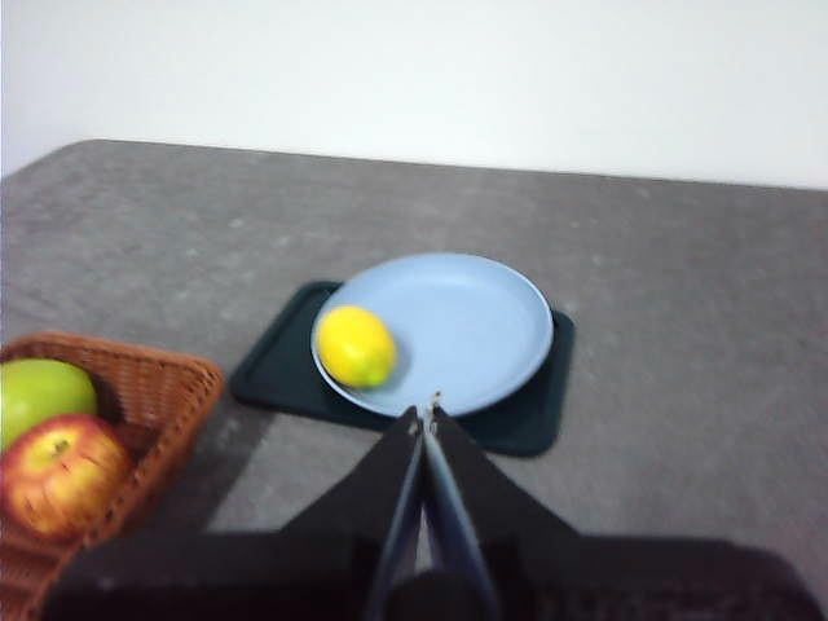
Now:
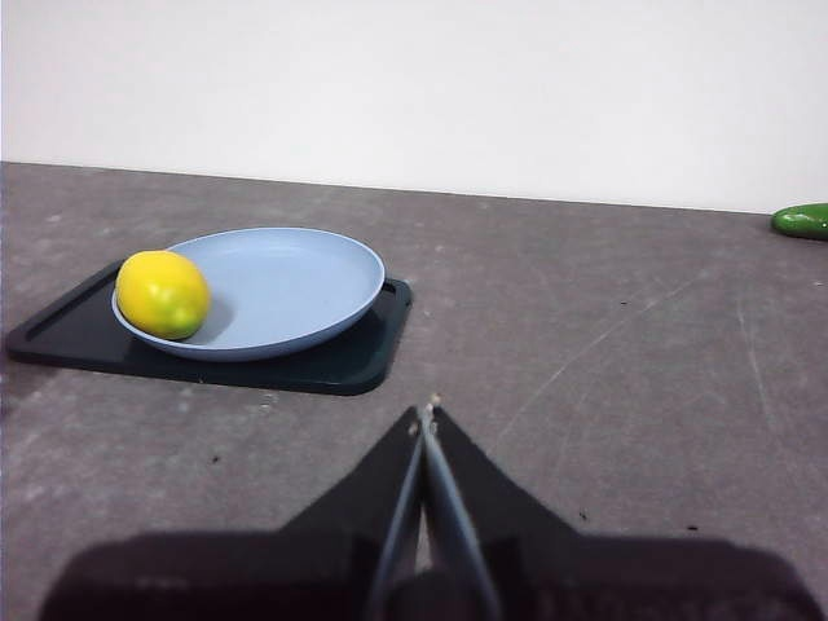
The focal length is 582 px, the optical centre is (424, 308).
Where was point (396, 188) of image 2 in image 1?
[546, 169]
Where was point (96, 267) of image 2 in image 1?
[284, 288]
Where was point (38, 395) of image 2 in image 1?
[265, 443]
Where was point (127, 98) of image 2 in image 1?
[284, 87]
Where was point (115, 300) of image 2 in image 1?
[316, 354]
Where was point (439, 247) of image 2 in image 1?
[597, 259]
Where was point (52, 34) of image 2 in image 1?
[212, 27]
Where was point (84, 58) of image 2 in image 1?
[244, 50]
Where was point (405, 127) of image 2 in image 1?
[559, 108]
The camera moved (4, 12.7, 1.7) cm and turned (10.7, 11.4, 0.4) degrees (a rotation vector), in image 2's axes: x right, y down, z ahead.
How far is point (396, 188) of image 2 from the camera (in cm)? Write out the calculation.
Match in image 1: (546, 169)
Lens distortion: small
With the camera's turn undone = (546, 169) rotated by (-10.7, -11.4, -0.4) degrees = (426, 282)
Shift in y = 282 - 188 = 94 px
Pixels from centre = 282 - 308 = -26 px
Depth = (focal length · move down - pixels from centre · move ahead) / shift = (582 · 12.7 - (-26) · 1.7) / 94 = (7391.4 - (-44.2)) / 94 = 7435.6 / 94 = 79.1 cm
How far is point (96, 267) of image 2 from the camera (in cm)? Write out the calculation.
Match in image 1: (284, 288)
Lens distortion: small
With the camera's turn undone = (284, 288) rotated by (-10.7, -11.4, -0.4) degrees = (151, 402)
Shift in y = 402 - 267 = 135 px
Pixels from centre = 402 - 308 = 94 px
Depth = (focal length · move down - pixels from centre · move ahead) / shift = (582 · 12.7 - 94 · 1.7) / 135 = (7391.4 - 159.8) / 135 = 7231.6 / 135 = 53.6 cm
